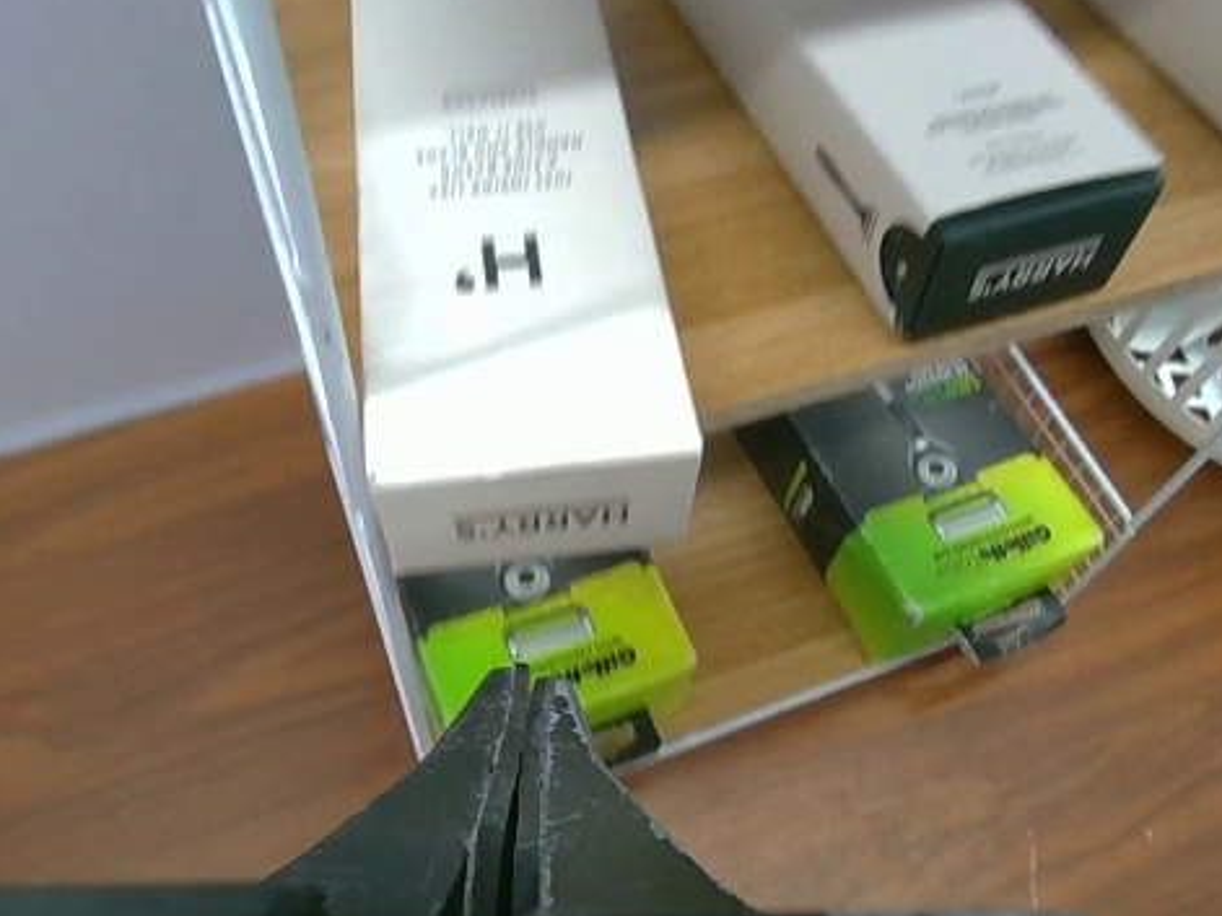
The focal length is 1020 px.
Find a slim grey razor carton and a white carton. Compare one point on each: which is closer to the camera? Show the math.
Slim grey razor carton: at (971, 172), depth: about 20.3 cm
White carton: at (527, 400), depth: about 17.1 cm
Depths: 17.1 < 20.3
Closer: white carton
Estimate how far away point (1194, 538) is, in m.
0.503
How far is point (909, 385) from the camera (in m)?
0.456
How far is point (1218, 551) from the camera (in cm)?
49.9
